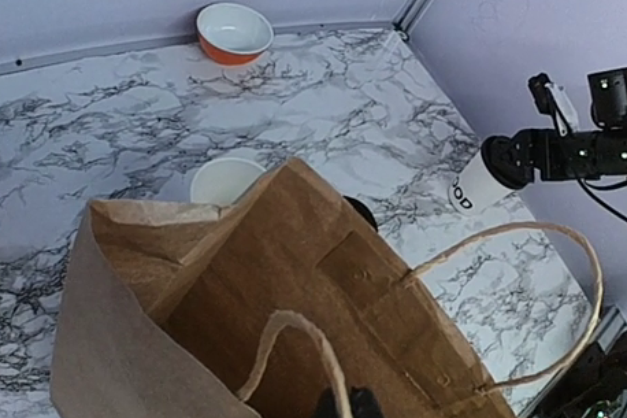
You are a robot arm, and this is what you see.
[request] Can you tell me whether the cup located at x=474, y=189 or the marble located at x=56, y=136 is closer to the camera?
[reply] That would be the marble.
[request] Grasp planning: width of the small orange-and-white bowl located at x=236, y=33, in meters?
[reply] Looks like 0.113 m.
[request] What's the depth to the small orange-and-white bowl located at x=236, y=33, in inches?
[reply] Roughly 27.3 in.
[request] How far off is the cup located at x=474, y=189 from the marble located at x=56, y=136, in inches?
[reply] ~22.5 in
